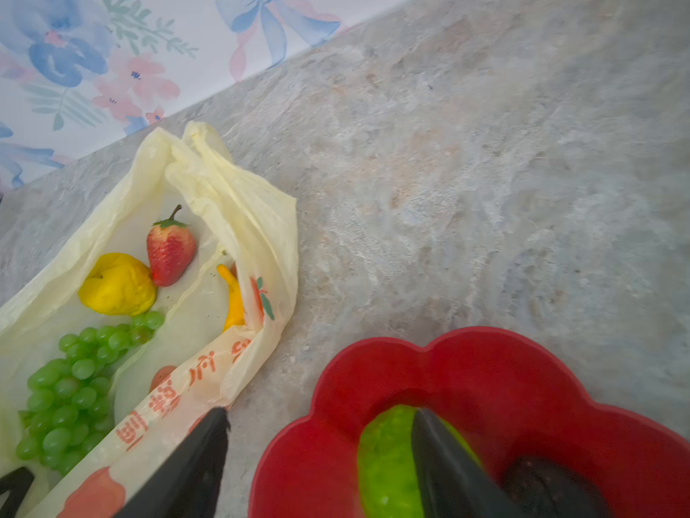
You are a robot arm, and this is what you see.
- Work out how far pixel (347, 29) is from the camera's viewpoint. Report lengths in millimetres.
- 447 mm
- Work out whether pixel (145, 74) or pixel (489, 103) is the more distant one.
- pixel (145, 74)
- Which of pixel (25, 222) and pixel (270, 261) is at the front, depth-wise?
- pixel (270, 261)
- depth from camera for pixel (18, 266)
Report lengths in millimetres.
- 447 mm
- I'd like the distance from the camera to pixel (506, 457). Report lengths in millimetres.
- 201 mm
